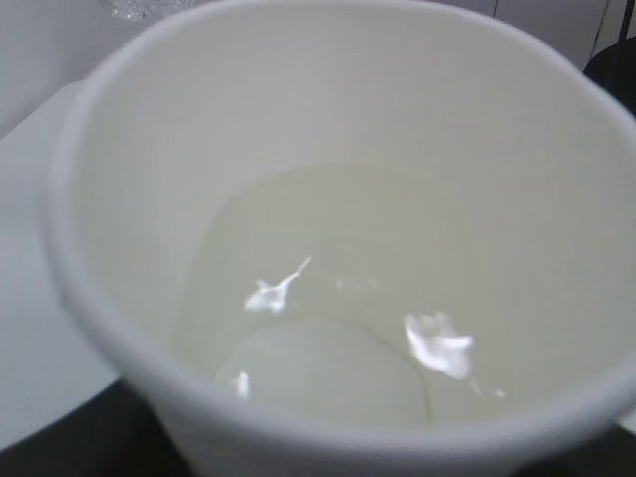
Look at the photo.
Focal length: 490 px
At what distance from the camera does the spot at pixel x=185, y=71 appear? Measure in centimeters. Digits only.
9.2
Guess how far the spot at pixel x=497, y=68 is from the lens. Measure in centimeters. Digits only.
9.3
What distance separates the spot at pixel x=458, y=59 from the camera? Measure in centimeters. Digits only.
9.7
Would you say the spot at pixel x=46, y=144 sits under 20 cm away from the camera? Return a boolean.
False
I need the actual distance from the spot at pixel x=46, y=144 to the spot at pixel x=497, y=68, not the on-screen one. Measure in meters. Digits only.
0.554
